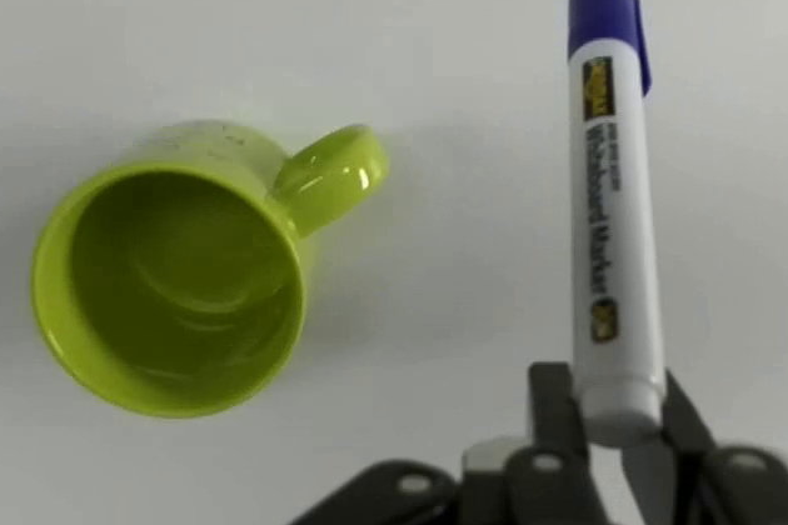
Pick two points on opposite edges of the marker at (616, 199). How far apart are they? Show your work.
Actual span ≈ 1.5 cm
Endpoints: (570, 202), (651, 198)
Span in the image = √((651 - 570)² + (202 - 198)²) = 81 px
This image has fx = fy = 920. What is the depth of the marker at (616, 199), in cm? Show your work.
Distance from the camera = focal length · actual span / span in the image = 920 · 1.5 / 81 = 17.0 cm
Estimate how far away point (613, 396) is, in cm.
14.6
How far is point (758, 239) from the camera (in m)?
0.40
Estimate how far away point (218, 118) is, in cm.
36.3
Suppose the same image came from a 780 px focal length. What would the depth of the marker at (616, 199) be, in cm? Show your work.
Distance from the camera = focal length · actual span / span in the image = 780 · 1.5 / 81 = 14.4 cm
